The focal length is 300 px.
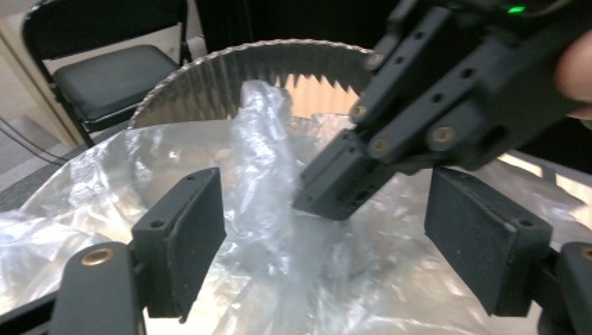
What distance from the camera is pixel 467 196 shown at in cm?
7.8

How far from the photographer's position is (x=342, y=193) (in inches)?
4.89

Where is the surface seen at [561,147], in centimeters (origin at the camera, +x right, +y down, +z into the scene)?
(110.4, -8.4, 125.0)

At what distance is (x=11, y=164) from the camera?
131.5cm

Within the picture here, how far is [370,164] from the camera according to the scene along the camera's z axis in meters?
0.12

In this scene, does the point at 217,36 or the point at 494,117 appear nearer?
the point at 494,117

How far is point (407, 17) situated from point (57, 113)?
1636 mm

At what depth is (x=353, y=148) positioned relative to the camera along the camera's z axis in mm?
118

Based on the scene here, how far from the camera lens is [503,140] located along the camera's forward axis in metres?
0.08

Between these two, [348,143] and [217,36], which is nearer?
[348,143]

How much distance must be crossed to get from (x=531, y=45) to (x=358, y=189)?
7.1cm

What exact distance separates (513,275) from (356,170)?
60 millimetres

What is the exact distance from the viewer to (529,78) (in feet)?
0.25

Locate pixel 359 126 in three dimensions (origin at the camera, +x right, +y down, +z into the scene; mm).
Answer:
(26, -17, 125)

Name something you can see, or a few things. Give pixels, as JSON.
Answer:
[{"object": "clear bag", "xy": [271, 159]}]

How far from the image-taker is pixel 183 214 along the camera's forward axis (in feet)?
0.23

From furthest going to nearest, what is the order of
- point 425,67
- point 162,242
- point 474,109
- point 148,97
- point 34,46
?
point 34,46 → point 148,97 → point 425,67 → point 474,109 → point 162,242
